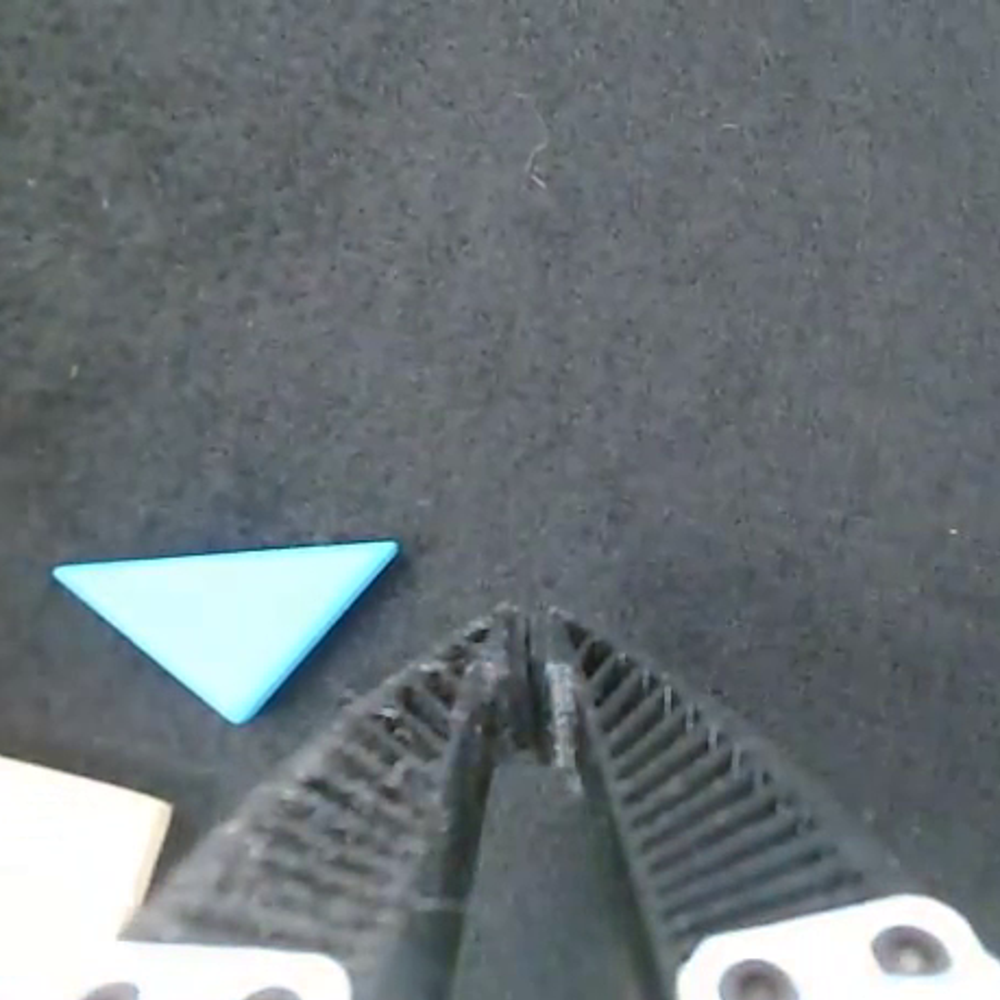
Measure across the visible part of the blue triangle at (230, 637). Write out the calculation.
True size ≈ 2.5 cm
Endpoints: (224, 551), (238, 725)
Size in the image = √((238 - 224)² + (725 - 551)²) = 175 px
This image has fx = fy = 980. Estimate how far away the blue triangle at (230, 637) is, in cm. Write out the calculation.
Distance from the camera = focal length · true size / size in the image = 980 · 2.5 / 175 = 14.0 cm
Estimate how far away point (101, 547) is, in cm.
14.7
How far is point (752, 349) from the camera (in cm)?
16.9
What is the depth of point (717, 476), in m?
0.165
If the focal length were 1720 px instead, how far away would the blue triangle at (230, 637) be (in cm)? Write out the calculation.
Distance from the camera = focal length · true size / size in the image = 1720 · 2.5 / 175 = 24.6 cm
